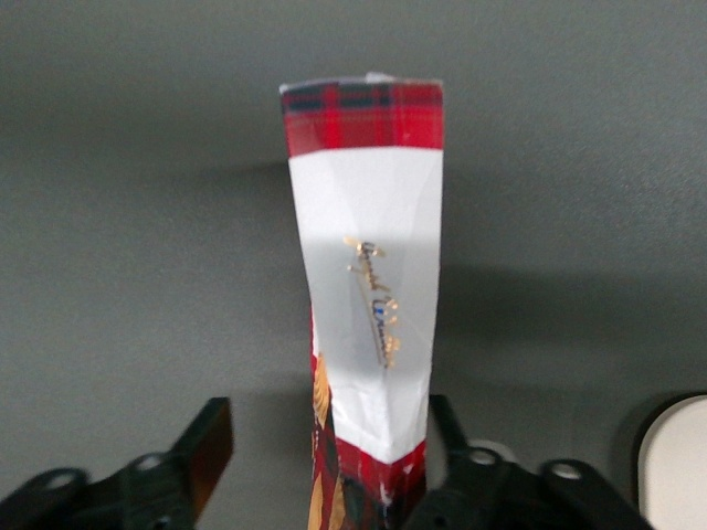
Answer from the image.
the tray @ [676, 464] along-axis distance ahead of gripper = 4 centimetres.
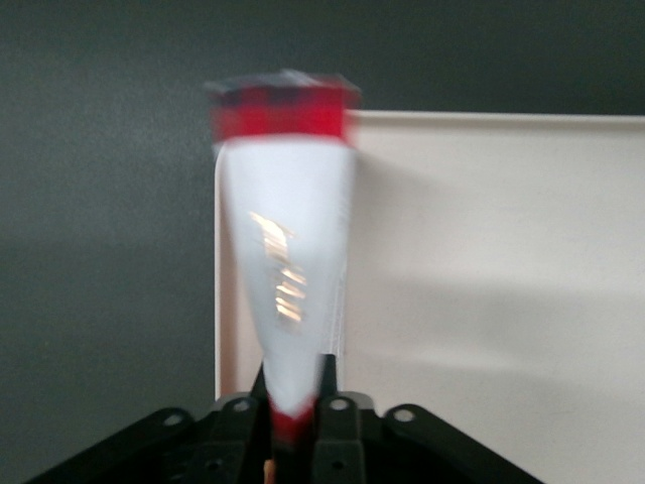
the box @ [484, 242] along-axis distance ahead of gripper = 6 centimetres.
